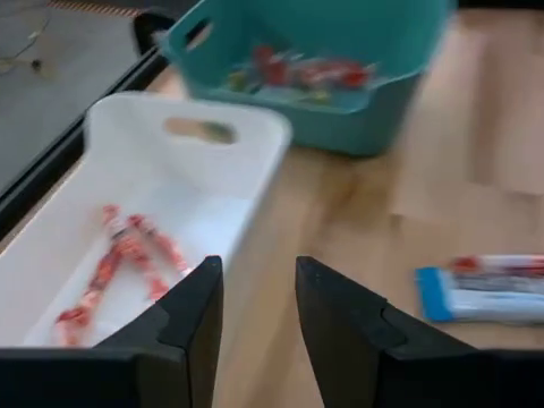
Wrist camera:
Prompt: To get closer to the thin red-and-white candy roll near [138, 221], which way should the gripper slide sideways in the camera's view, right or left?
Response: Left

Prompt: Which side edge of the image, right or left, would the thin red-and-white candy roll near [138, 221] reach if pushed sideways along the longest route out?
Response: Right

